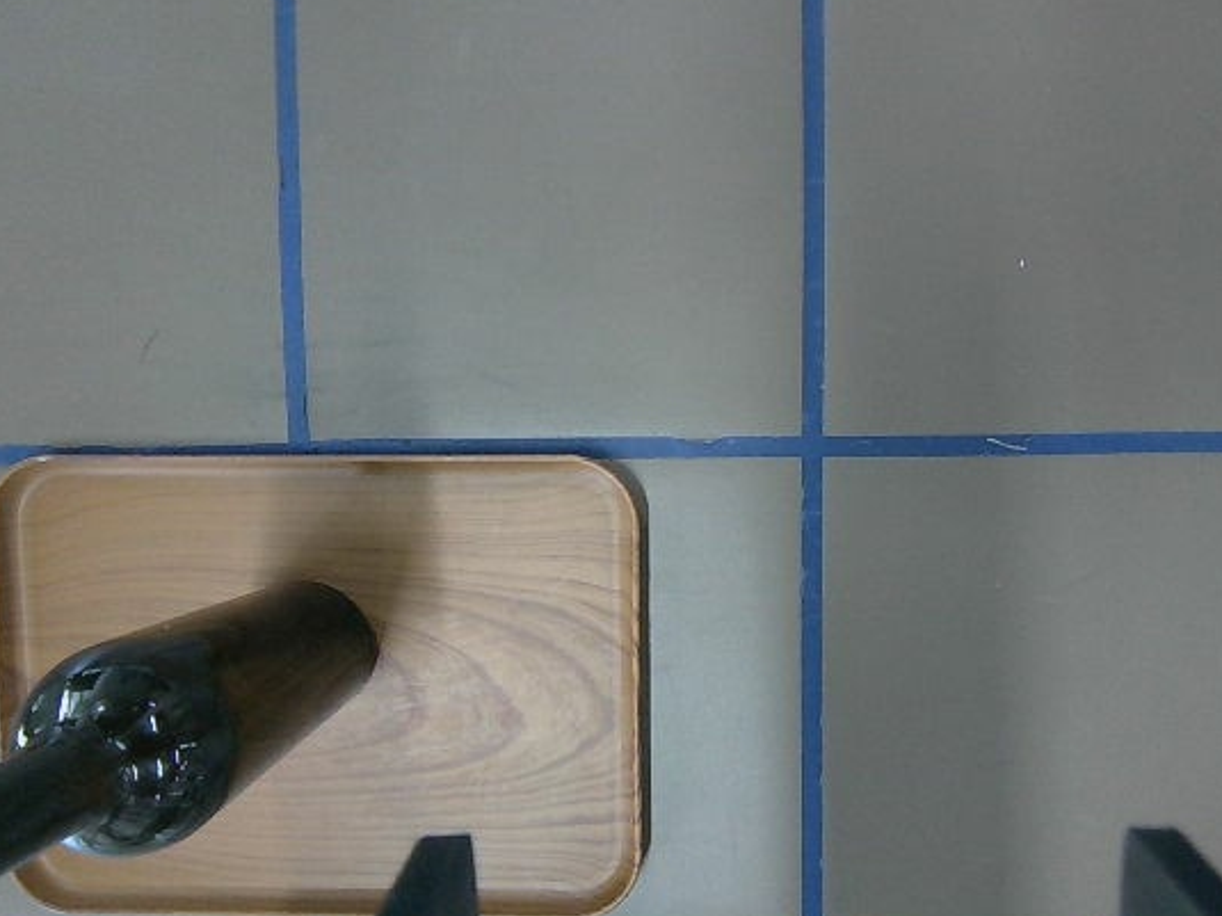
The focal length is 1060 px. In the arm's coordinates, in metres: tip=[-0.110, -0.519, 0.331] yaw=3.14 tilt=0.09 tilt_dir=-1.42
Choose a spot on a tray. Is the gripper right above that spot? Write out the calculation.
Tray: pixel (521, 588)
Spot straight below the gripper: (752, 579)
Error right in the picture ~ -0.111 m
Error up in the picture ~ -0.001 m
Picture right, in the arm's axes = (cos(yaw), sin(yaw)) = (cos(3.14), sin(3.14)) = (-1.000, 0.002)
Picture up, in the arm's axes = (-sin(yaw), cos(yaw)) = (-0.002, -1.000)
Move = error right * picture right + error up * picture up = -0.111 * (-1.000, 0.002) + (-0.001) * (-0.002, -1.000) = (0.111, 0.001) m
New position = tip + move = (-0.110, -0.519) + (0.111, 0.001) = (0.001, -0.518) m
Distance to move = sqrt(0.111**2 + 0.001**2) = 0.111 m
Lined up (within 0.02 m)? 0.111 >= 0.02, so no
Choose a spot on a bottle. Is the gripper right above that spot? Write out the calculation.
Bottle: pixel (179, 713)
Spot straight below the gripper: (752, 579)
Error right in the picture ~ -0.194 m
Error up in the picture ~ -0.021 m
Picture right, in the arm's axes = (cos(yaw), sin(yaw)) = (cos(3.14), sin(3.14)) = (-1.000, 0.002)
Picture up, in the arm's axes = (-sin(yaw), cos(yaw)) = (-0.002, -1.000)
Move = error right * picture right + error up * picture up = -0.194 * (-1.000, 0.002) + (-0.021) * (-0.002, -1.000) = (0.194, 0.021) m
New position = tip + move = (-0.110, -0.519) + (0.194, 0.021) = (0.084, -0.498) m
Distance to move = sqrt(0.194**2 + 0.021**2) = 0.195 m
Lined up (within 0.02 m)? 0.195 >= 0.02, so no
